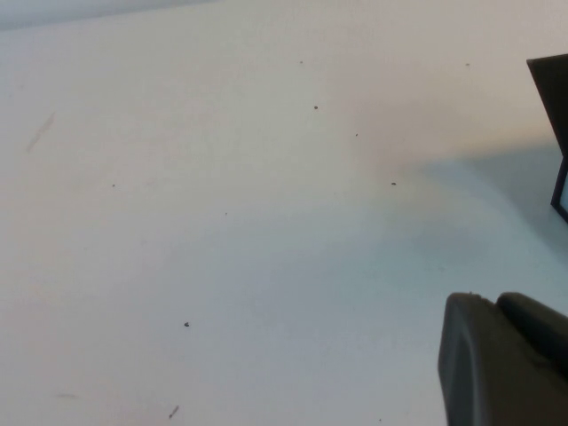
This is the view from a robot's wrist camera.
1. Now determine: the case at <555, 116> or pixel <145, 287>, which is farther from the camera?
pixel <145, 287>
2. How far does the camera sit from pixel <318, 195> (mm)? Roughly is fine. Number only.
393
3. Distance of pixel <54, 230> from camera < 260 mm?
No
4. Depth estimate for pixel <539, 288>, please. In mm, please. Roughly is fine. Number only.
302
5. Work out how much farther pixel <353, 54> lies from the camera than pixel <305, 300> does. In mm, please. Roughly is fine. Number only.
223
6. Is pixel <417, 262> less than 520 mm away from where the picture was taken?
Yes
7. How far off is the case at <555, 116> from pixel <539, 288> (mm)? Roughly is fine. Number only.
96
